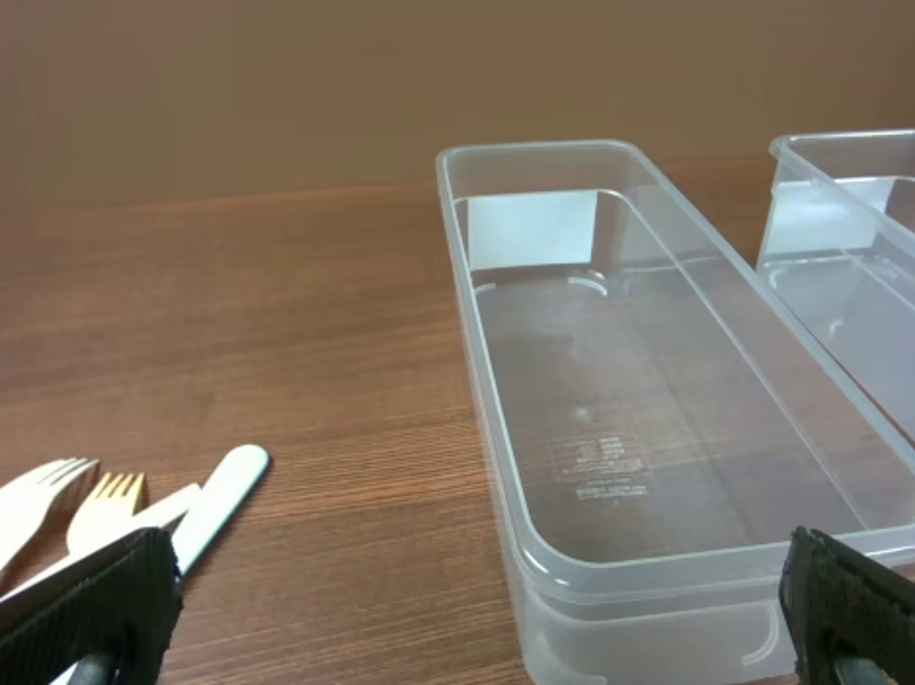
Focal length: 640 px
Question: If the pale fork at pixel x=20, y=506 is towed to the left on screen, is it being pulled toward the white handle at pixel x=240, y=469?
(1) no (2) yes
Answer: 1

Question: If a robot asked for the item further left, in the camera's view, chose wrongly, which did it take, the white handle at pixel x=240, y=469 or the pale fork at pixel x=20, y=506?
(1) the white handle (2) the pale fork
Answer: 1

